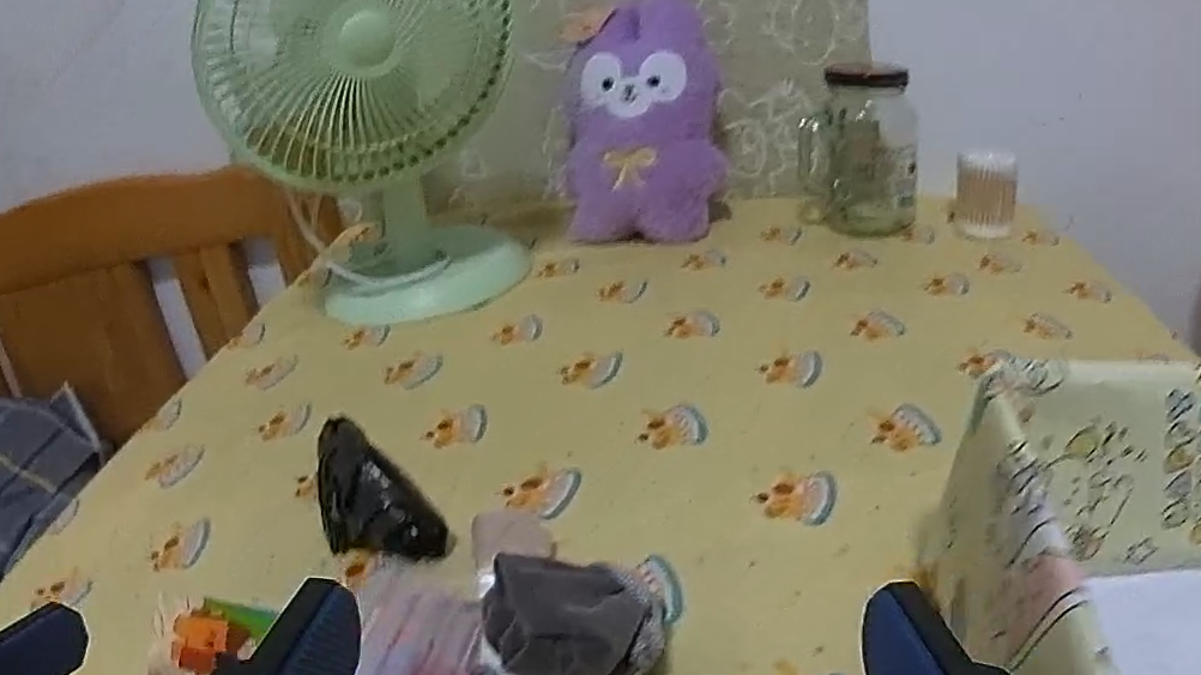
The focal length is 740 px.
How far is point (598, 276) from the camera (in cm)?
56.7
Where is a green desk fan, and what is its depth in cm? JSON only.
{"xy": [352, 17], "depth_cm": 38.2}
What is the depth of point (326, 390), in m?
0.452
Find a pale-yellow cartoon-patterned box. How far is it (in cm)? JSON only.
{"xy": [1085, 471], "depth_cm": 20.8}
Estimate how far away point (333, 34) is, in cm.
38.4
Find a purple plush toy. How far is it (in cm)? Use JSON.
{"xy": [646, 168], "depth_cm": 58.5}
